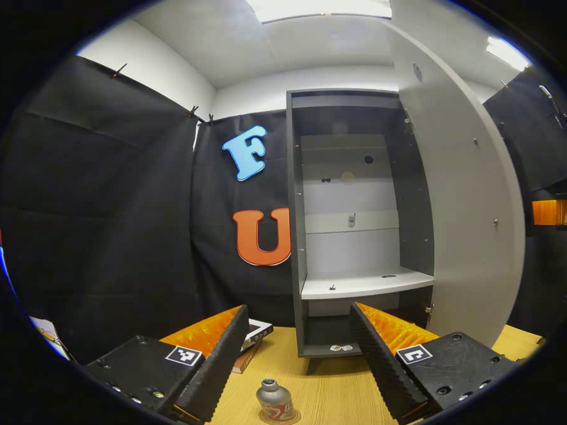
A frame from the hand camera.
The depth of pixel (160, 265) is 759 mm.
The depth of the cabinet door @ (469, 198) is 256 mm.
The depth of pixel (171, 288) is 769 mm.
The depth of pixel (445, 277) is 321 mm.
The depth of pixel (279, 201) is 923 mm.
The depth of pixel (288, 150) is 461 mm.
